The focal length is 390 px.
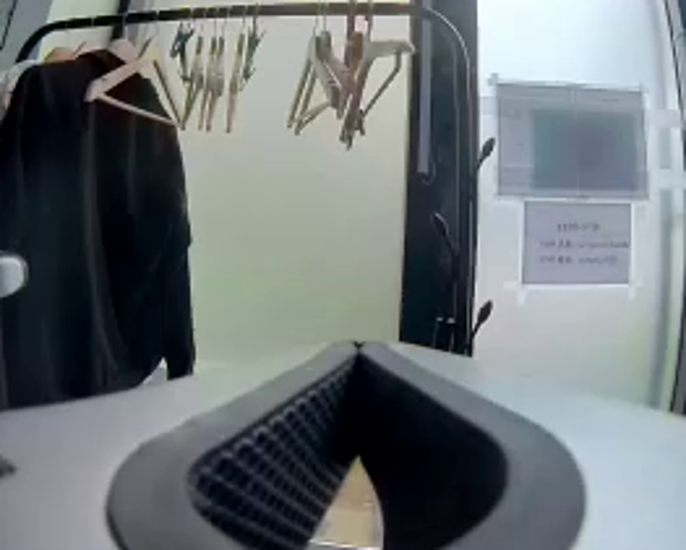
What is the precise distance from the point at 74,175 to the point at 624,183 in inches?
47.93

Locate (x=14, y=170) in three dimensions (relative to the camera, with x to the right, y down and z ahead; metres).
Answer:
(-0.508, -0.121, 0.504)

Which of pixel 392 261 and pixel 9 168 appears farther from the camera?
pixel 392 261

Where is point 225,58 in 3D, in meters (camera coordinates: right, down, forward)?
(-0.251, -0.426, 0.705)

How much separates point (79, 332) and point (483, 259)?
0.87 m

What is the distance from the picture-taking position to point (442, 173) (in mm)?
886

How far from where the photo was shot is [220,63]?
2.252 ft

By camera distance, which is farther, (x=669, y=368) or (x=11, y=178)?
(x=669, y=368)

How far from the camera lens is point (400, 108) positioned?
0.94 m

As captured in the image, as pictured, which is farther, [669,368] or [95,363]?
[669,368]

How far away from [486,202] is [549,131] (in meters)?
0.25

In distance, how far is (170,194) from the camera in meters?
0.84

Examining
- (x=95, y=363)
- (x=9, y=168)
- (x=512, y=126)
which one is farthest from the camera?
(x=512, y=126)

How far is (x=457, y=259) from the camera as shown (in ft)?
2.14

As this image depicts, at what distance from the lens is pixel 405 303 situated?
3.047ft

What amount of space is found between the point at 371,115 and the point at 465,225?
47.3cm

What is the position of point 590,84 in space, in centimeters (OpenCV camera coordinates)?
(65.7, -45.8, 83.3)

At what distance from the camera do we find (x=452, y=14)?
2.749ft

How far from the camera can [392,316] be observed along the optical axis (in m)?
1.02

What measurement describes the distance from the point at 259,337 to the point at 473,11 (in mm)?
1045

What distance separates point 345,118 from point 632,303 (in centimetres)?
86.9

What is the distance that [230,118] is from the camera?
0.81 m

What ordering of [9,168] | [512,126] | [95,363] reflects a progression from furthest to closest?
[512,126] > [95,363] > [9,168]
